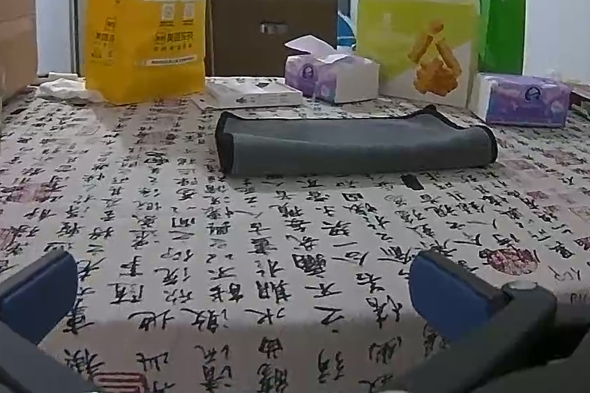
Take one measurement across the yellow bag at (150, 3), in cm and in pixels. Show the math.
Actual span ≈ 19.1 cm
Endpoints: (87, 1), (206, 5)
Span in the image = √((206 − 87)² + (5 − 1)²) = 119 px
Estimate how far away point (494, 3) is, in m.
0.80
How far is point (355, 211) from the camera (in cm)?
40.9
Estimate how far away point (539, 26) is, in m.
1.23
